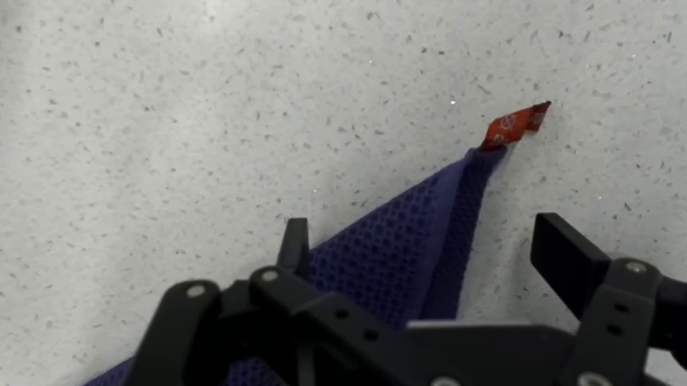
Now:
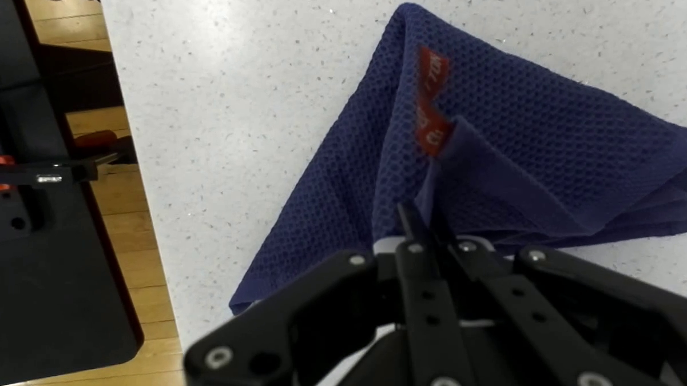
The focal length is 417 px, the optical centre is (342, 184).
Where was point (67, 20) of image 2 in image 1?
out of view
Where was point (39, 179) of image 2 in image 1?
out of view
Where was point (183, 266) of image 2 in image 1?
out of view
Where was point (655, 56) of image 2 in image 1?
out of view
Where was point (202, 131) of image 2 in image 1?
out of view
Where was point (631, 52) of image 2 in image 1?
out of view
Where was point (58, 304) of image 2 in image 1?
out of view
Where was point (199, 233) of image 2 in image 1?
out of view
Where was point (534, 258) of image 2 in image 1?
on the gripper
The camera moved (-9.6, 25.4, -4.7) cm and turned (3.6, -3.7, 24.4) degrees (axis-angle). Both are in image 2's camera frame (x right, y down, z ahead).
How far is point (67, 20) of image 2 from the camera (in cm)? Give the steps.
In image 1: out of view, so can't triangulate
Estimated depth: about 106.3 cm
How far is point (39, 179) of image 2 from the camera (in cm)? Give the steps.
In image 1: out of view, so can't triangulate
Estimated depth: about 31.9 cm
